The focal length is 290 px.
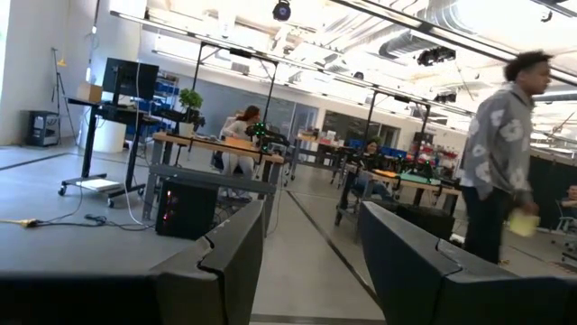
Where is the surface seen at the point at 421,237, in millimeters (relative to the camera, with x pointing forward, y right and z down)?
(76, 34, 19)

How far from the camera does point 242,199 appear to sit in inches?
122.82

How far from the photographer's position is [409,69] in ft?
16.470

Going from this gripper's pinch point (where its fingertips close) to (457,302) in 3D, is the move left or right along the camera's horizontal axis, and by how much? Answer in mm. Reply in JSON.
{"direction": "right", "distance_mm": 22}

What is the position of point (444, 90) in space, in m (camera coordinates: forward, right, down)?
(4.986, 2.632, -1.289)

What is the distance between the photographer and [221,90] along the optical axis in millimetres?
4685

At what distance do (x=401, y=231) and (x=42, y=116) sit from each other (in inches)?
198.99

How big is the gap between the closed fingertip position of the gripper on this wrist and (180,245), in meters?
2.511

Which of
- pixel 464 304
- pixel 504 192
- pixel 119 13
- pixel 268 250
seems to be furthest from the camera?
pixel 119 13

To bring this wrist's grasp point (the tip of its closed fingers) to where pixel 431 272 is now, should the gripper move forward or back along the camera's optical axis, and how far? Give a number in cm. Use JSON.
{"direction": "back", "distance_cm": 4.6}

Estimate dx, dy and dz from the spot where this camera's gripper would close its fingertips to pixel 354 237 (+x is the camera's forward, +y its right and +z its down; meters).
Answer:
(3.093, 0.690, 0.771)

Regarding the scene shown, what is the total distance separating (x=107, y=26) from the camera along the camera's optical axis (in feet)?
13.804

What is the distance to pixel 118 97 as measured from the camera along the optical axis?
308.7 cm

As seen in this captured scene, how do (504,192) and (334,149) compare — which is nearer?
(504,192)

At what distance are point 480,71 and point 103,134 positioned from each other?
606.6 cm

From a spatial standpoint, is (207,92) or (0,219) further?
(207,92)

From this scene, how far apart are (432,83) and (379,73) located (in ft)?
3.063

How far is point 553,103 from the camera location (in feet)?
13.782

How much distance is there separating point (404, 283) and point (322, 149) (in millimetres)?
4922

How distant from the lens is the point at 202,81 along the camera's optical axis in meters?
4.669

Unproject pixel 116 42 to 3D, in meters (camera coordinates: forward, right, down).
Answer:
(4.294, -2.589, -1.825)

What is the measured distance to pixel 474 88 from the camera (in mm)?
4821

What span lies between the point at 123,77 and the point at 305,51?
2.959m

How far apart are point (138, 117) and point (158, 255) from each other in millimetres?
1638

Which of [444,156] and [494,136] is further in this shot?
[444,156]

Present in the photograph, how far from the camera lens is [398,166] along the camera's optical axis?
3561mm

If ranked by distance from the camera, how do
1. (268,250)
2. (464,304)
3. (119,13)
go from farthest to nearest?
1. (119,13)
2. (268,250)
3. (464,304)
